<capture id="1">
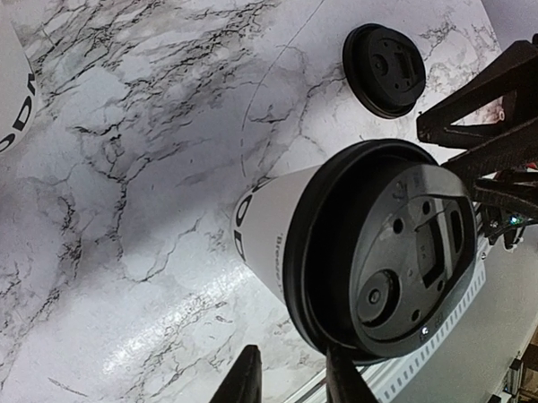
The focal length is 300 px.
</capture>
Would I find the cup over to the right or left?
right

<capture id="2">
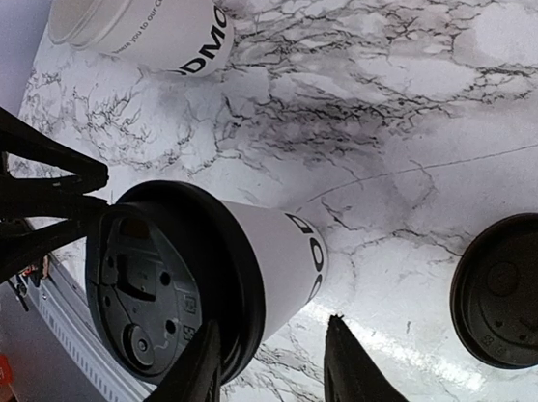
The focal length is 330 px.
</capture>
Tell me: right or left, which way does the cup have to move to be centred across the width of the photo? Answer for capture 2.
right

